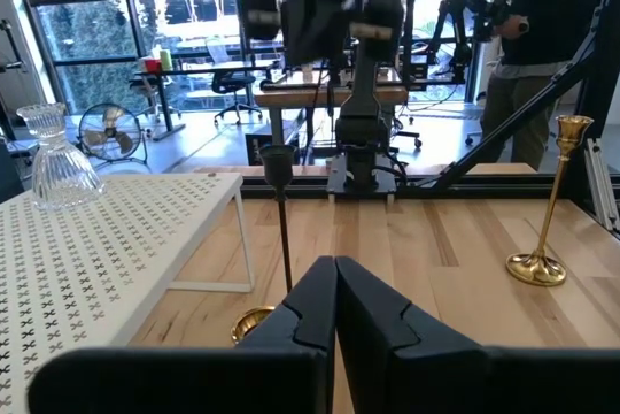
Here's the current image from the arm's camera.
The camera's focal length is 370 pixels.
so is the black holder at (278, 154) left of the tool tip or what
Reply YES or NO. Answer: YES
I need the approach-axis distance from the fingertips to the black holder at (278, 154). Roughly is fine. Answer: Estimated 29 cm.
